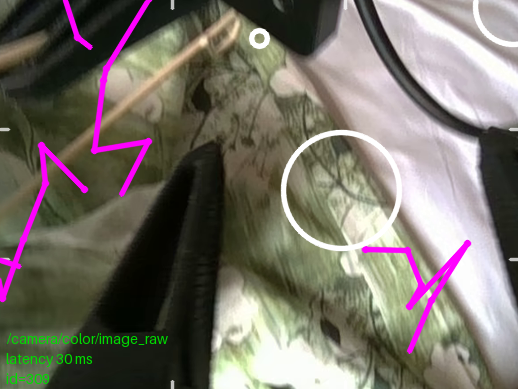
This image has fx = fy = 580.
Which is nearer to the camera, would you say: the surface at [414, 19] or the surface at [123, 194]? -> Should be the surface at [123, 194].
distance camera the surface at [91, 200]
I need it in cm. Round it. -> Roughly 33 centimeters.
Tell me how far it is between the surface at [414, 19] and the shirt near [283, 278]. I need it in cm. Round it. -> Just about 21 centimeters.
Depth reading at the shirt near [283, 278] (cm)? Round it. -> Roughly 35 centimeters from the viewpoint.
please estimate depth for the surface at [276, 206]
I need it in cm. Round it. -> Somewhere near 35 centimeters.
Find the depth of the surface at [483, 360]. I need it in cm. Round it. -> I'd say 38 centimeters.
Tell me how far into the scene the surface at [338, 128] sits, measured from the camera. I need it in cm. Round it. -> Approximately 38 centimeters.
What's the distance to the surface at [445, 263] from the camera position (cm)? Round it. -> The surface at [445, 263] sits about 38 centimeters away.
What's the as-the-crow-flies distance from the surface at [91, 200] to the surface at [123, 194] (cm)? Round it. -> Best guess: 2 centimeters.
